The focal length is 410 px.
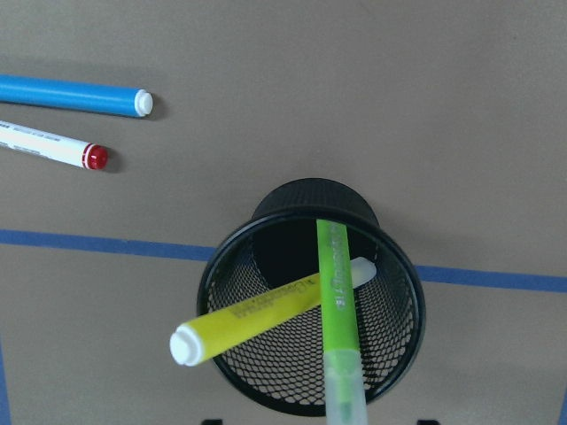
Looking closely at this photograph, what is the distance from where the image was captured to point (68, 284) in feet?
0.903

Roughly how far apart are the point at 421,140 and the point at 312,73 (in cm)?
7.3

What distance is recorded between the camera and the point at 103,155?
24.6 centimetres

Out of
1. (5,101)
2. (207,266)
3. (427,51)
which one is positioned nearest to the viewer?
(207,266)

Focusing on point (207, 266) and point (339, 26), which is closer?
point (207, 266)

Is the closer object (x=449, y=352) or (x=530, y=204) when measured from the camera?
(x=530, y=204)

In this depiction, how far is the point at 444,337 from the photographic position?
0.848 ft

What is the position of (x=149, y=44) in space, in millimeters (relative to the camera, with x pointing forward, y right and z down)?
(235, -77, -96)

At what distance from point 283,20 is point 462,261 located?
17.5cm

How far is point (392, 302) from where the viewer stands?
0.632ft

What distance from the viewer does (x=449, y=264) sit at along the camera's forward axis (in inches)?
9.74

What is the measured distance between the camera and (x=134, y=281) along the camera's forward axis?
10.64 inches

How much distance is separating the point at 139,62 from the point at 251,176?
9.3cm

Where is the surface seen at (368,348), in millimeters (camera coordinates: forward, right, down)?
(189, 39, 64)

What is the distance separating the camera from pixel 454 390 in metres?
0.266

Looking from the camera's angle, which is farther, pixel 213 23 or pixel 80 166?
pixel 80 166

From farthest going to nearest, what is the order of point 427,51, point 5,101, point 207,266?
point 5,101 > point 427,51 > point 207,266

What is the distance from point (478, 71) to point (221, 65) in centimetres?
14.3

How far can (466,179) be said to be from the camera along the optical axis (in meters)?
0.235

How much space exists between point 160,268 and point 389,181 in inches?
6.08

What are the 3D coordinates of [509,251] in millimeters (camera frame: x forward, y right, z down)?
(242, 134, 24)

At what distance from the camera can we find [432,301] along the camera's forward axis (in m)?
0.254

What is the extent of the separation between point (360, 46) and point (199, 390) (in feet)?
0.805
